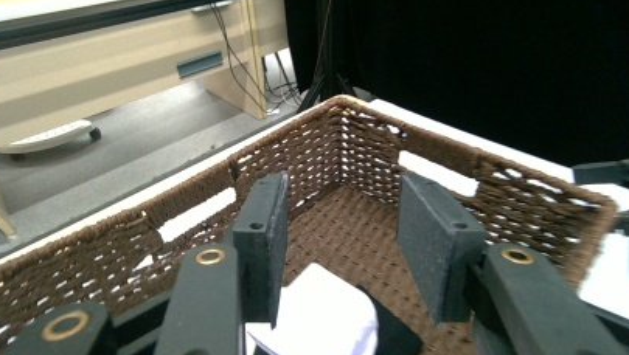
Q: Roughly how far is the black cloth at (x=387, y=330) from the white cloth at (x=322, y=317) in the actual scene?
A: roughly 2.4 inches
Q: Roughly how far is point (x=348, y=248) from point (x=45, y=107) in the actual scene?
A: roughly 51.7 inches
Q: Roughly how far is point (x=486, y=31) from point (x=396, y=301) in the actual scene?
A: roughly 46.6 inches
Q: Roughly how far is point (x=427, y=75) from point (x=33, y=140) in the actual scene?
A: roughly 69.9 inches
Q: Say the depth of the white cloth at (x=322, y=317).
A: roughly 9.9 inches
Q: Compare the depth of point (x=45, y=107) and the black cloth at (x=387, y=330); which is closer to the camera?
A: the black cloth at (x=387, y=330)
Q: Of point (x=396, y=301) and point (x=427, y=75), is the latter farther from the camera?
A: yes
